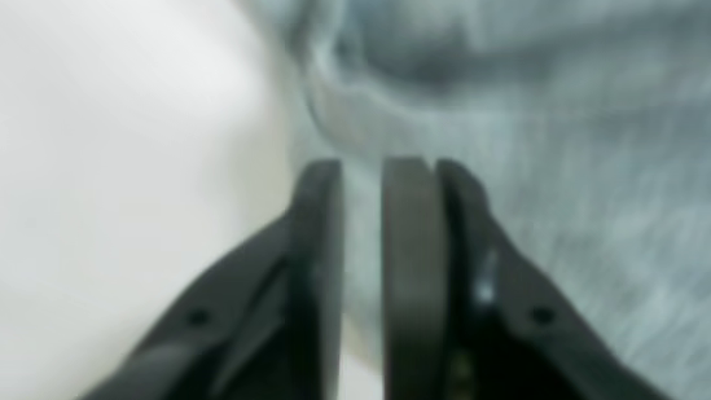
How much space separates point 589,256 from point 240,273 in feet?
0.376

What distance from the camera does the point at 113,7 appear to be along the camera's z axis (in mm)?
230

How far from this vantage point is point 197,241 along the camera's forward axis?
22.3 cm

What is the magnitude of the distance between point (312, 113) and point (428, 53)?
0.037 metres

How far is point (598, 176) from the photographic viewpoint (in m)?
0.178

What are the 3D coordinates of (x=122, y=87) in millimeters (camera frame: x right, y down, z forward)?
(-74, -35, 230)

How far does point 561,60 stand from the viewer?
181 mm

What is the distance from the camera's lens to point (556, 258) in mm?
180

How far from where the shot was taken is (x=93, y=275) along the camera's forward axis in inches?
9.44

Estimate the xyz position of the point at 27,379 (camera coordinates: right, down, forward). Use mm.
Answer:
(-118, 66, 255)

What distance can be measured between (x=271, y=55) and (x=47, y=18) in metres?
0.085

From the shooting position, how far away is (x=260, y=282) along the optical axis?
0.090 meters

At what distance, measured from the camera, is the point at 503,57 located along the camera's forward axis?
0.610 ft

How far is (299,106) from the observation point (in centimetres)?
20.7

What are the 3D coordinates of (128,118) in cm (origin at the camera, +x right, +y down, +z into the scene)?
(-7.2, -2.5, 23.0)

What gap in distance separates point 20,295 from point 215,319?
0.199 m
